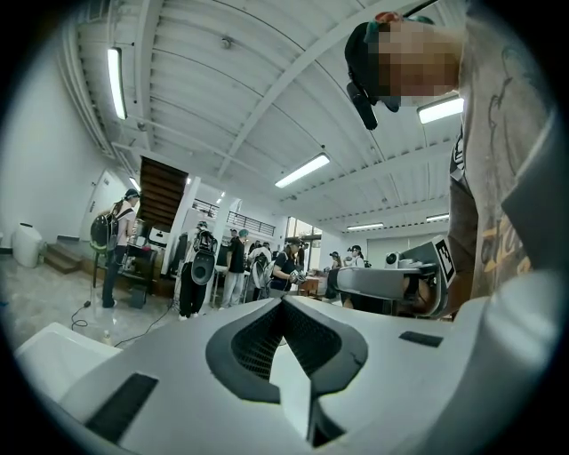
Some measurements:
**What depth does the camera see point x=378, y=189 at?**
259 cm

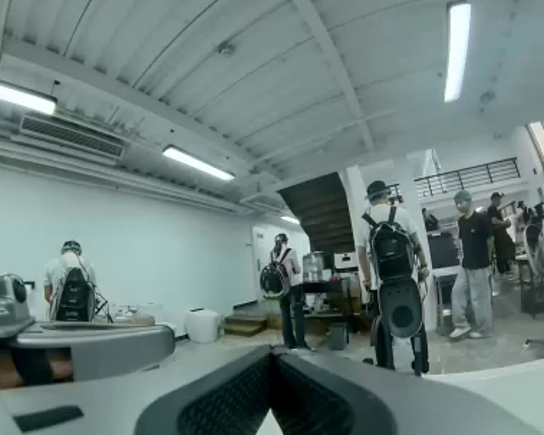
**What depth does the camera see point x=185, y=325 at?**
330 cm

